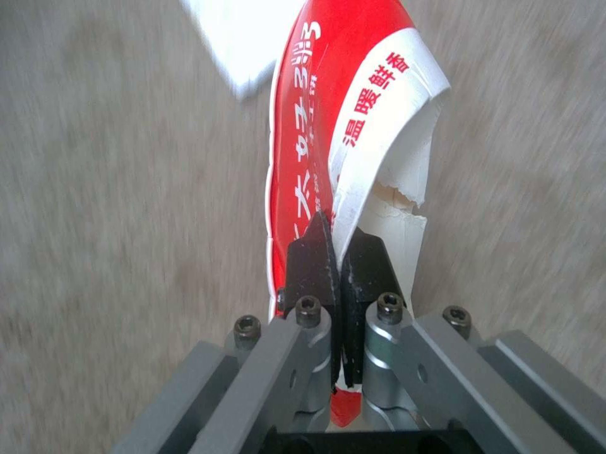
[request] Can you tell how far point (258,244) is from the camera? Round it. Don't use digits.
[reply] Twenty-two centimetres.
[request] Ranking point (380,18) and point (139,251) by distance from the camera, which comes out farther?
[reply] Point (139,251).
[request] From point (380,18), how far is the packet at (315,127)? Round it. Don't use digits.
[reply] Four centimetres.
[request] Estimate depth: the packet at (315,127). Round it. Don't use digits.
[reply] Fourteen centimetres.
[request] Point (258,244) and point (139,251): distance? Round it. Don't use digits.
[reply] Nine centimetres.
